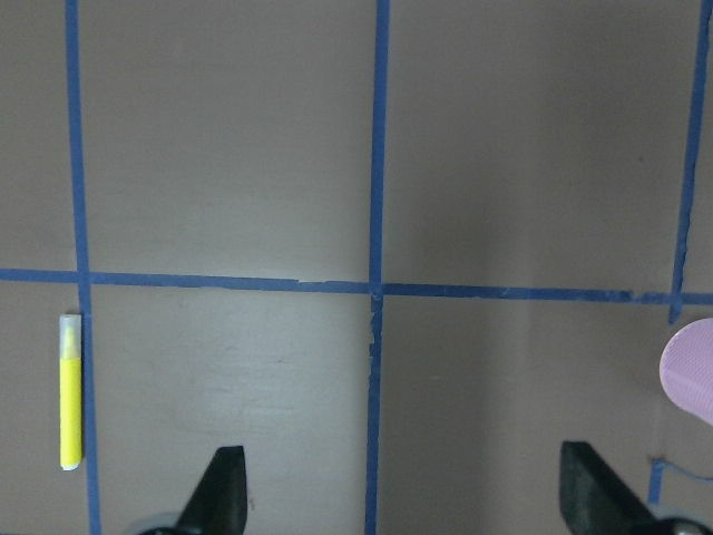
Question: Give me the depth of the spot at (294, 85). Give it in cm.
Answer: 40.3

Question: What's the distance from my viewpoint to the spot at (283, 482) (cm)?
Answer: 44.6

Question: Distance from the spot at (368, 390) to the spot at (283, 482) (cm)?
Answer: 11.0

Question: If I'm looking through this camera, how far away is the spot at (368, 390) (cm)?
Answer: 43.4

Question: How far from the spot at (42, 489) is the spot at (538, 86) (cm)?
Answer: 53.7

